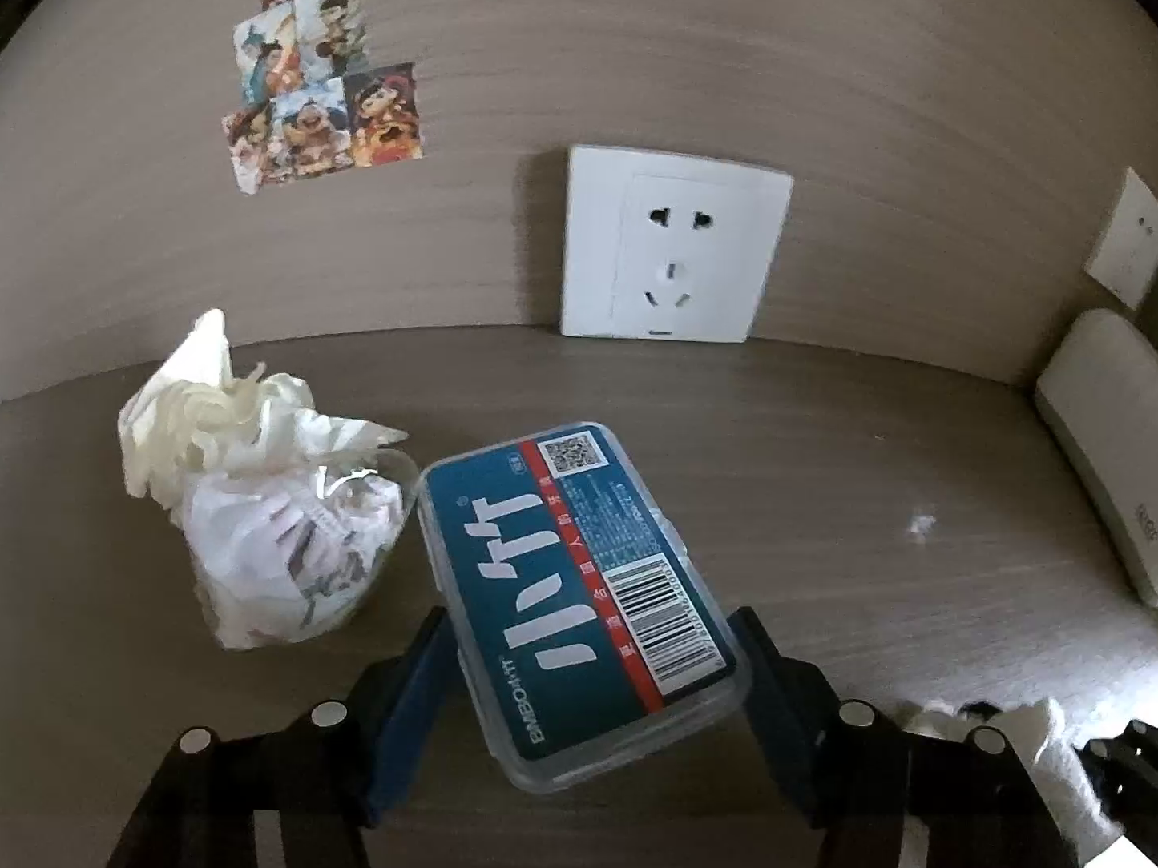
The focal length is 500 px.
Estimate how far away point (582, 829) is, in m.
0.10
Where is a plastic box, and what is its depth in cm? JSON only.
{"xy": [579, 596], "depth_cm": 10.1}
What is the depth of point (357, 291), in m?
0.19
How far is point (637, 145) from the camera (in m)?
0.14
